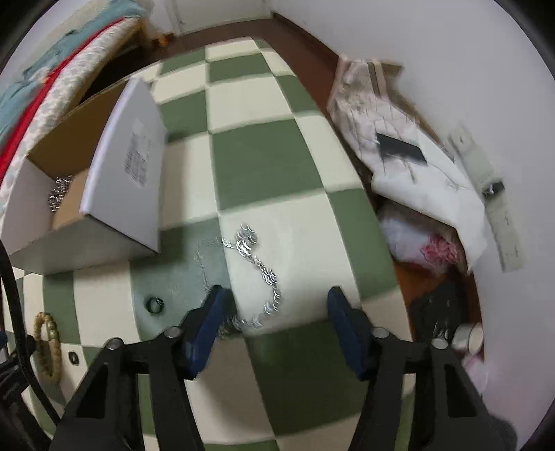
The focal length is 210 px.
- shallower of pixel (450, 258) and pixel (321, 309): pixel (321, 309)
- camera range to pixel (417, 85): 478 millimetres
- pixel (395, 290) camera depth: 126 millimetres
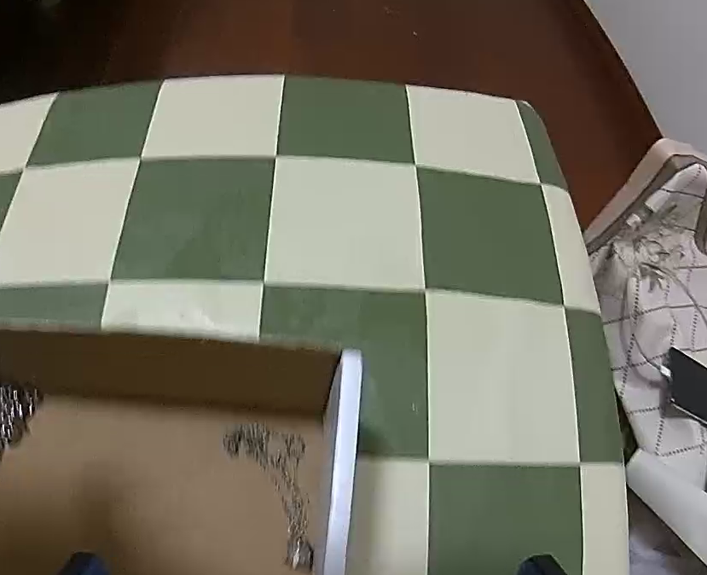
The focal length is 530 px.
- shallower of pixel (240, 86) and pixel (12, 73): pixel (240, 86)
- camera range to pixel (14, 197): 260 millimetres
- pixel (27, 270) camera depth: 238 millimetres
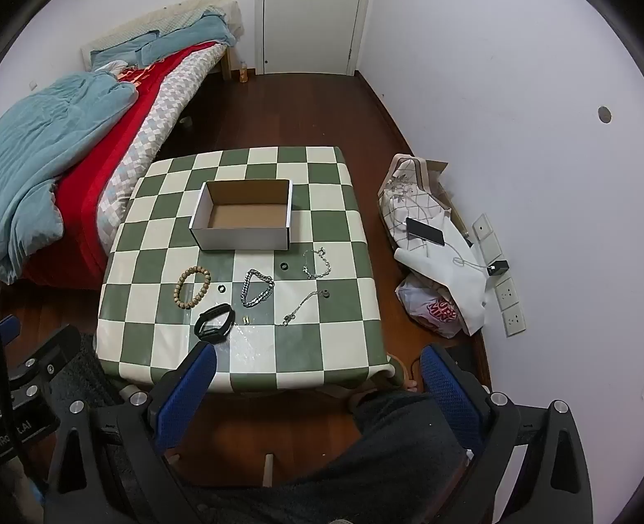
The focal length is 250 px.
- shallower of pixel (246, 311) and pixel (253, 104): pixel (246, 311)
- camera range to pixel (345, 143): 1392 millimetres
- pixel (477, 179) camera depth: 811 millimetres
